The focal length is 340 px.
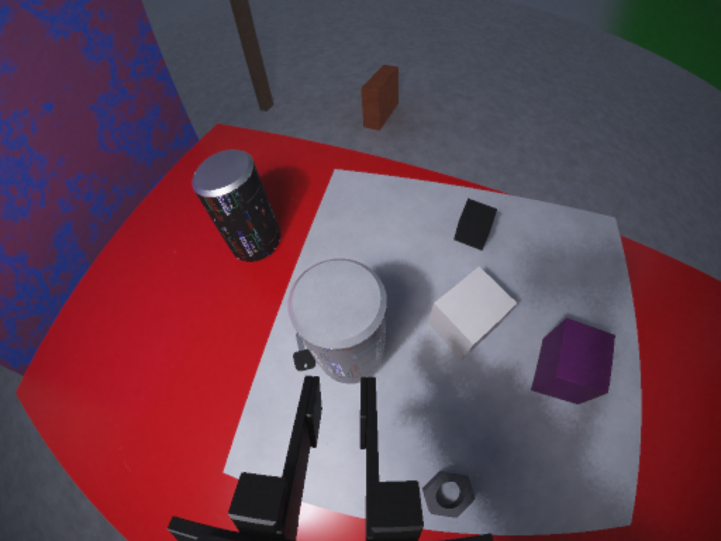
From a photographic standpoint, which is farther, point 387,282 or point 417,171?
point 417,171

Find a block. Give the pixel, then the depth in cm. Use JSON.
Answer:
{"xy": [471, 312], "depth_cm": 28.6}

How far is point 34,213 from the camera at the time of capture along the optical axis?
34.7 centimetres

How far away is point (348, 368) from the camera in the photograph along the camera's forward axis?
251mm

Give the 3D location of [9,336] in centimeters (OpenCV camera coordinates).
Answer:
(-58.3, 12.6, 33.9)

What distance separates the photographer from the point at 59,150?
35.4 cm

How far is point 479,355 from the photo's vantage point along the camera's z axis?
12.31 inches

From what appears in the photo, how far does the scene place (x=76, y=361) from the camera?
323mm

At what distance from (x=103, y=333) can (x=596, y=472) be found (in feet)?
1.907

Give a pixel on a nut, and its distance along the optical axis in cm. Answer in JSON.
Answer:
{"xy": [458, 503], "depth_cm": 23.2}

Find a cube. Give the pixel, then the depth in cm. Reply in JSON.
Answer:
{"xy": [575, 362], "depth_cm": 24.3}

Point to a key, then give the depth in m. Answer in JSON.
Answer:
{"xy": [303, 357], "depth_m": 0.320}

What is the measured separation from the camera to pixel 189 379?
0.316 meters

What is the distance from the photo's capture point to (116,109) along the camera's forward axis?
42.2cm

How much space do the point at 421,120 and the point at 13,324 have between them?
1725mm

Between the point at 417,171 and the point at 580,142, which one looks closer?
the point at 417,171

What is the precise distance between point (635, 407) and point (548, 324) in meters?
0.147

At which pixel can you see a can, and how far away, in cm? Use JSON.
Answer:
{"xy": [341, 317], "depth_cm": 21.2}

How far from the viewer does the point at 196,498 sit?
0.252 metres

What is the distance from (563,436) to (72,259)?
0.744 m

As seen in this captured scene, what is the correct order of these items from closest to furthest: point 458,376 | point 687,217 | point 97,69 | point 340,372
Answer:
point 340,372
point 458,376
point 97,69
point 687,217

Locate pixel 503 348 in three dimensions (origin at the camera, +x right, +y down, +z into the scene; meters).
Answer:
(0.143, 0.080, 0.314)
